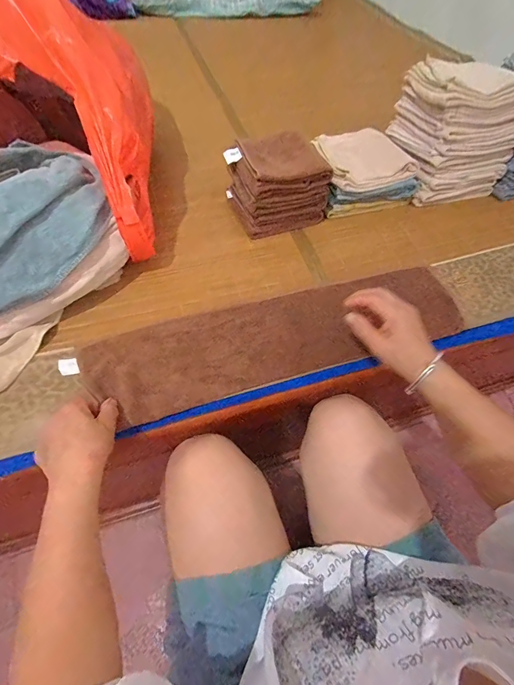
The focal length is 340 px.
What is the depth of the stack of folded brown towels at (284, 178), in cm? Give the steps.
Opposite edges: (226, 191), (329, 191)
True size ≈ 19.1 cm
Apparent size = 329 - 226 = 103 px
Depth = focal length · true size / apparent size = 340 · 19.1 / 103 = 63.0 cm
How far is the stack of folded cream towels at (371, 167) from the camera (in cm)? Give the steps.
Opposite edges: (331, 182), (418, 165)
True size ≈ 17.6 cm
Apparent size = √((418 - 331)² + (182 - 165)²) = 89 px
Depth = focal length · true size / apparent size = 340 · 17.6 / 89 = 67.2 cm
